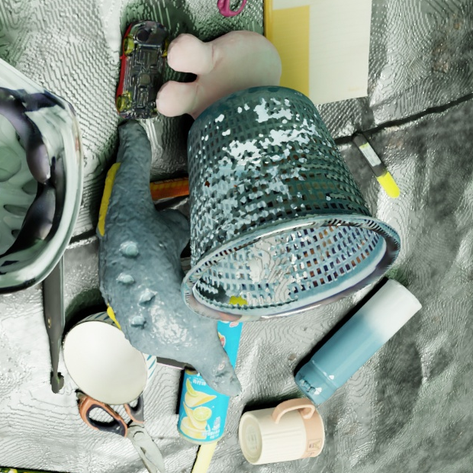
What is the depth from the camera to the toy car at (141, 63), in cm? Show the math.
Edges: (147, 20), (136, 119)
Actual span across the view ≈ 10.7 cm
Apparent span = √((147 - 136)² + (119 - 20)²) = 100 px
Focal length ≈ 700 px
Distance = focal length · actual span / apparent span = 700 · 10.7 / 100 = 74.9 cm
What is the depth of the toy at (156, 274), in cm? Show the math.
Edges: (133, 120), (218, 392)
Actual span across the view ≈ 32.4 cm
Apparent span = √((218 - 133)² + (392 - 120)²) = 285 px
Distance = focal length · actual span / apparent span = 700 · 32.4 / 285 = 79.6 cm
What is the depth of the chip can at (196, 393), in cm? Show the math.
Edges: (219, 321), (198, 443)
Actual span across the view ≈ 16.9 cm
Apparent span = √((219 - 198)² + (443 - 321)²) = 124 px
Distance = focal length · actual span / apparent span = 700 · 16.9 / 124 = 95.4 cm
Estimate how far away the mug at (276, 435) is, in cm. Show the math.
Edges: (238, 432), (324, 432)
Actual span across the view ≈ 13.0 cm
Apparent span = 324 - 238 = 86 px
Distance = focal length · actual span / apparent span = 700 · 13.0 / 86 = 105.8 cm
